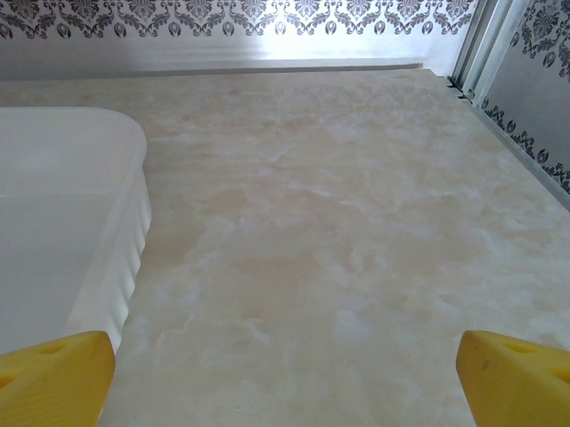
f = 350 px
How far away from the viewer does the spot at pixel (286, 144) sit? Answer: 31.0 cm
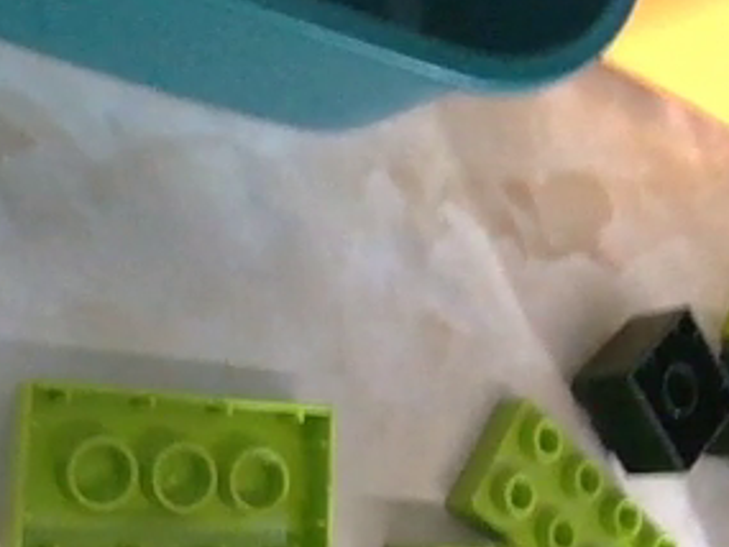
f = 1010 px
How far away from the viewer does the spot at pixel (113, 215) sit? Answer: 20.3 cm
